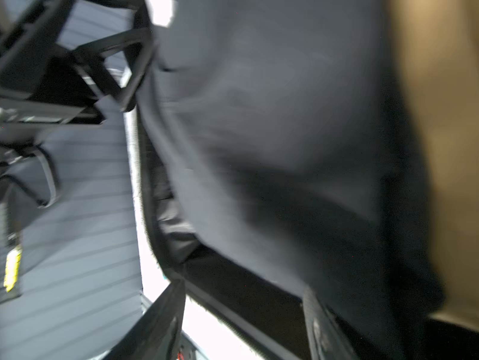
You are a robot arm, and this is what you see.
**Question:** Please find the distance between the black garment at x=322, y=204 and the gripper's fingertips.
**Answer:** 2.1in

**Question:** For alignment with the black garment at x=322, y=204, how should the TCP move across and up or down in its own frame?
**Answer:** 1.4in right / 1.5in up

